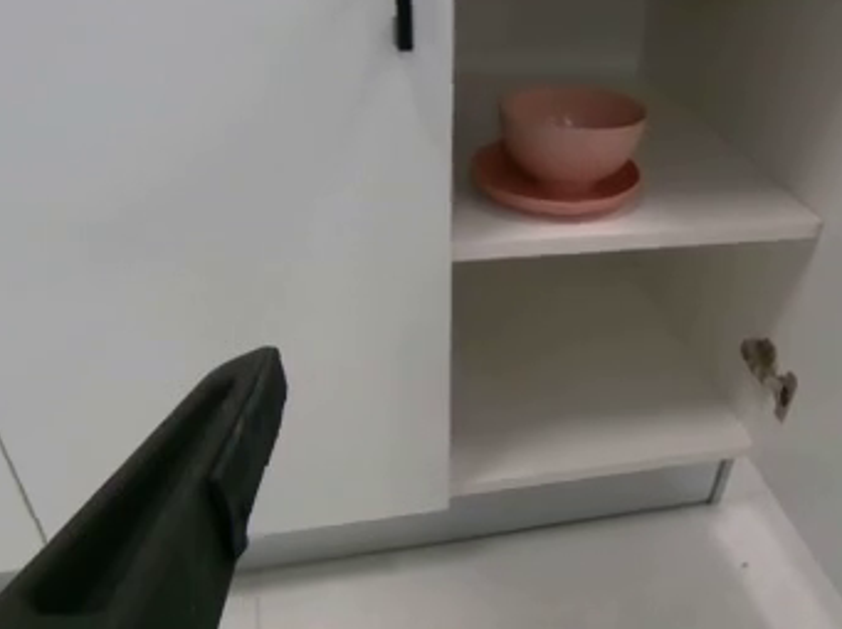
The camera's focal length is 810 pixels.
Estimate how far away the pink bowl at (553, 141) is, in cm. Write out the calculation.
True size ≈ 12.0 cm
Edge pixels: (504, 141), (638, 141)
Apparent size = 638 - 504 = 134 px
Distance from the camera = focal length · true size / apparent size = 810 · 12.0 / 134 = 72.5 cm
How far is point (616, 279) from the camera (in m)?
1.12
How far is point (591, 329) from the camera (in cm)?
104.4
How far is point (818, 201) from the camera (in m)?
0.76
